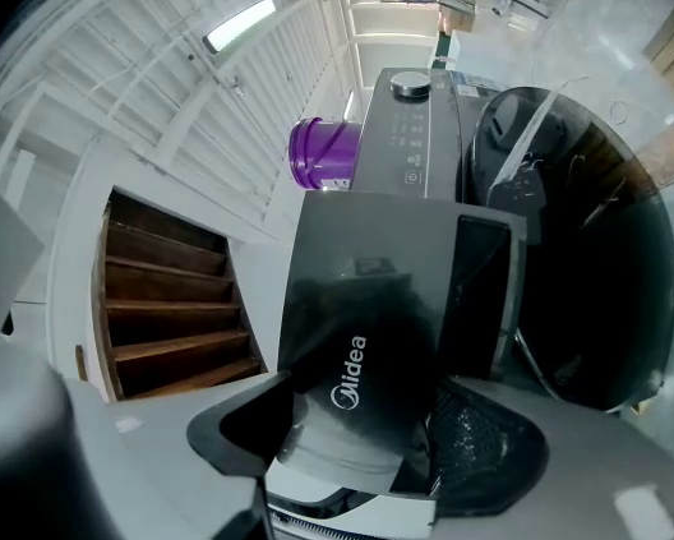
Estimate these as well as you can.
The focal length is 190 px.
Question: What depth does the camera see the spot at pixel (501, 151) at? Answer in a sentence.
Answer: Seen from the camera, the spot at pixel (501, 151) lies at a depth of 14.1 centimetres.

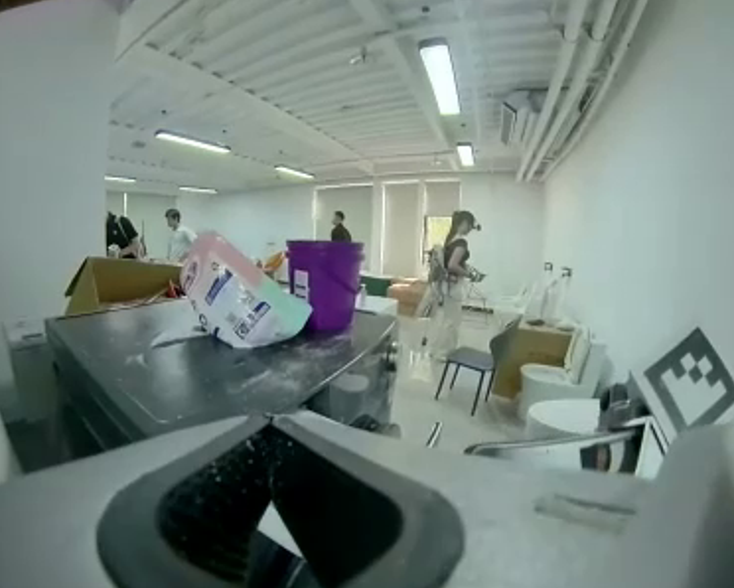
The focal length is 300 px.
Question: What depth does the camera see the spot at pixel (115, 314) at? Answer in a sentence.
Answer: Seen from the camera, the spot at pixel (115, 314) lies at a depth of 45.9 centimetres.

